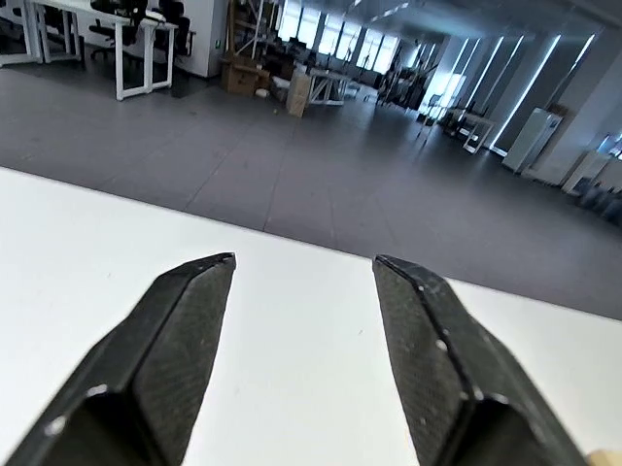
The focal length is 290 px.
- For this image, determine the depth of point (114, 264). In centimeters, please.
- 31.4 centimeters
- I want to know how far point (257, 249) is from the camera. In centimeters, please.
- 39.8 centimeters
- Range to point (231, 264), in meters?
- 0.098 meters
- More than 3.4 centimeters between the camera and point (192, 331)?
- Yes
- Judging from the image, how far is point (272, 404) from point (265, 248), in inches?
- 8.3 inches
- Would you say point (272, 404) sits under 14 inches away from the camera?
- Yes
